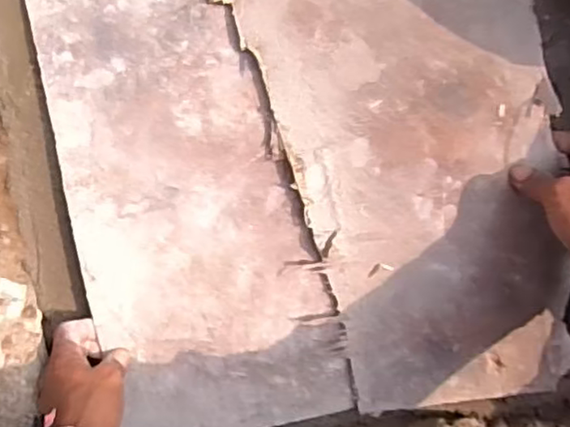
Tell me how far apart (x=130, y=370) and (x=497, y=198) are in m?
0.344

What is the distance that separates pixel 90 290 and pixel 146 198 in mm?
95

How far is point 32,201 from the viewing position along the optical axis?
1.942ft

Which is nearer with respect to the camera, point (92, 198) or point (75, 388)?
point (75, 388)

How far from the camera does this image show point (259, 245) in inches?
22.13

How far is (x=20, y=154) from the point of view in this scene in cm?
58.8

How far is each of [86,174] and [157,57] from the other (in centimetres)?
12.6

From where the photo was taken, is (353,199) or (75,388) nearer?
(75,388)

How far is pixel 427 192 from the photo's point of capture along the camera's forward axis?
556mm

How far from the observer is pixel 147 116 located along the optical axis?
564 mm

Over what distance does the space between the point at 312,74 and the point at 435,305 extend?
22.0cm

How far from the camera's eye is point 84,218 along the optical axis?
22.05 inches

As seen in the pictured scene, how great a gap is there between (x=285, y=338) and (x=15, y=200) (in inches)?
11.11

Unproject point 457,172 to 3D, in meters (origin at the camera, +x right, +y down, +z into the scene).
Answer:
(0.141, -0.036, 0.555)

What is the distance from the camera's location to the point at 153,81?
0.563 meters

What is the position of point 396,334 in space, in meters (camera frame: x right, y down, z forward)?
(0.090, 0.099, 0.565)

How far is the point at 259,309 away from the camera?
566mm

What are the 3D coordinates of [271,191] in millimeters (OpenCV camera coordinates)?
(-14, -20, 561)

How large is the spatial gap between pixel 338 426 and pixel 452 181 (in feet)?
0.771

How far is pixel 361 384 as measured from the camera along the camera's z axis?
0.567 metres
